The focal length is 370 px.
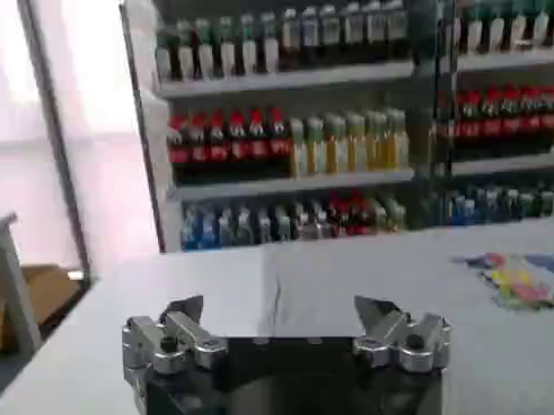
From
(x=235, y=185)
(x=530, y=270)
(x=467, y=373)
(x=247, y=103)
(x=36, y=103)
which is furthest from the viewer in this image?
(x=36, y=103)

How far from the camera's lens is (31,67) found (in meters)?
1.735

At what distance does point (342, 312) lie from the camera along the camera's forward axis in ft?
1.355

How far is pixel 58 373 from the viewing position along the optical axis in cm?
33.8

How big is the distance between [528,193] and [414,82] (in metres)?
0.619

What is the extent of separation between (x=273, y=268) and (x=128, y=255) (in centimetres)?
173.1

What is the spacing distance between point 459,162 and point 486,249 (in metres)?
0.907

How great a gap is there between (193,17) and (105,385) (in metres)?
1.477

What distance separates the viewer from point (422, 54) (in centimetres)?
123.3

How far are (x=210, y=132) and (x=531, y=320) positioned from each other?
1.098 m

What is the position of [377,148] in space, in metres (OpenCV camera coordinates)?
(0.356, -0.211, 1.349)

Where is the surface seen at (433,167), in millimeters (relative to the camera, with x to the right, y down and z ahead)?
(518, -133, 1260)

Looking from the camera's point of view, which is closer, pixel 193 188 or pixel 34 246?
pixel 193 188

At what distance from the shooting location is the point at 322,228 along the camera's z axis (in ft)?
4.547

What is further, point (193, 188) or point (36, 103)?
point (36, 103)

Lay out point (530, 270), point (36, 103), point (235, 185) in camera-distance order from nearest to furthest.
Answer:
point (530, 270) < point (235, 185) < point (36, 103)

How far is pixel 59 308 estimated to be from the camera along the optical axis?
6.153 feet

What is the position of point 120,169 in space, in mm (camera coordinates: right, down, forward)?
(-815, -196, 1893)

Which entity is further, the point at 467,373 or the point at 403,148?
the point at 403,148

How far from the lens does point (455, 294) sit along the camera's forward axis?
43.3 centimetres

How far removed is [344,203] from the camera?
140.1cm

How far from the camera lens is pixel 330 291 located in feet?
1.498

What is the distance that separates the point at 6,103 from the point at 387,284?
6.807 ft
